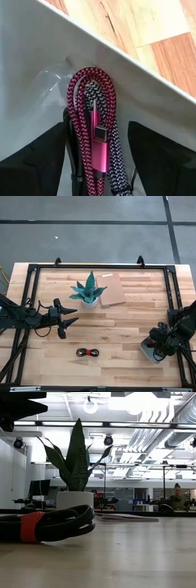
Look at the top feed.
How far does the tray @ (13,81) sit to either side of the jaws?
left by 7.5 centimetres

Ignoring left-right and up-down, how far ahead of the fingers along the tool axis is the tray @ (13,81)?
6.6 centimetres

